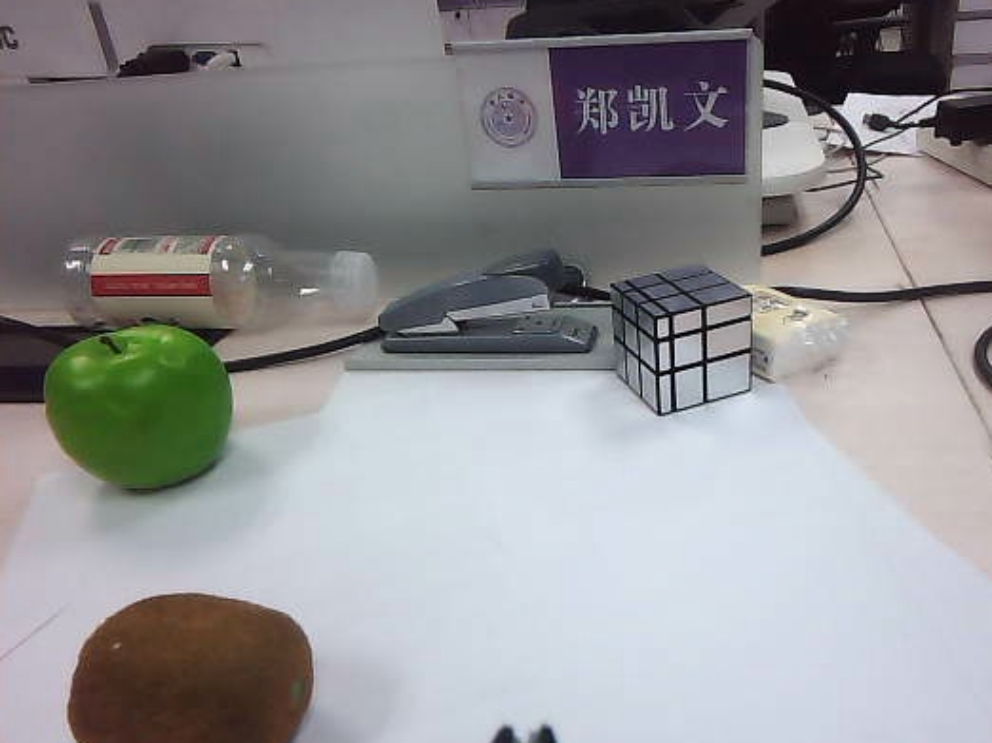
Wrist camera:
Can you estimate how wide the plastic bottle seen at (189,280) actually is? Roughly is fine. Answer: 6 centimeters
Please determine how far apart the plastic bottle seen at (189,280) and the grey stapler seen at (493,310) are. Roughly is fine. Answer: 21 centimeters
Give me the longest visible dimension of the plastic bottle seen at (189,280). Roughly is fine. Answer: 21 centimeters
